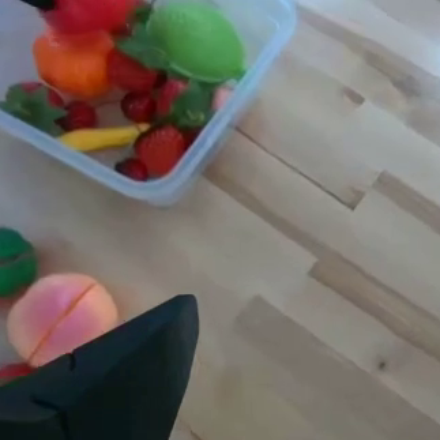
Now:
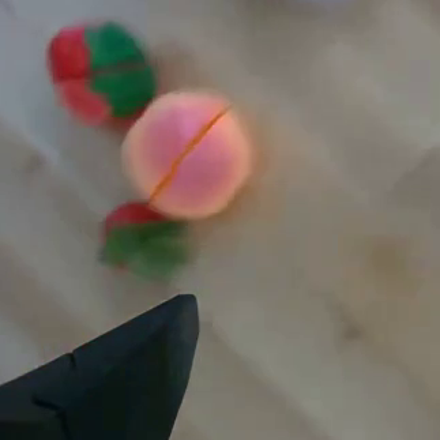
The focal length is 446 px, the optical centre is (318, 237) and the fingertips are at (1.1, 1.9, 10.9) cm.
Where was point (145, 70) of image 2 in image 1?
[28, 261]
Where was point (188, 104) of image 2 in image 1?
[64, 282]
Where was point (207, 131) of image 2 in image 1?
[79, 301]
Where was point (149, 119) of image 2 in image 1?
[31, 296]
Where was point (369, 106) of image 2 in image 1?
[206, 272]
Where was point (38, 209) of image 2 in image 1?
out of view
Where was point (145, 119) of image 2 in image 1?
[28, 296]
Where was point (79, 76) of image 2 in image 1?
out of view
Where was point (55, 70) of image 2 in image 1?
out of view
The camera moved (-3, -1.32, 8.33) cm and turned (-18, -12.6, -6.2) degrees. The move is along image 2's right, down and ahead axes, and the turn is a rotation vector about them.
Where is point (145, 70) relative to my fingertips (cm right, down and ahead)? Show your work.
In image 1: (28, 261)
Lens distortion: small, but there's too little parallax to triangulate reliably
Estimated depth ≈ 19.5 cm
Right of the camera ≈ -7.7 cm
Down from the camera ≈ -7.4 cm
Offset = (right, down, depth) - fingertips = (-7.7, -7.4, 19.5) - (1.1, 1.9, 10.9) = (-8.8, -9.3, 8.6) cm
Between the fingers? no
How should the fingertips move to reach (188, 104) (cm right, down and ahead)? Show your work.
In image 1: (64, 282)
Lens distortion: small, but there's too little parallax to triangulate reliably
Estimated depth ≈ 17.8 cm
Right of the camera = (x - centre x) × depth / focal length = (188 - 318) × 17.8 / 446 = -5.2 cm
Down from the camera = (y - centre y) × depth / focal length = (104 - 237) × 17.8 / 446 = -5.3 cm
Offset = (right, down, depth) - fingertips = (-5.2, -5.3, 17.8) - (1.1, 1.9, 10.9) = (-6.3, -7.2, 6.9) cm
Between the fingers? no
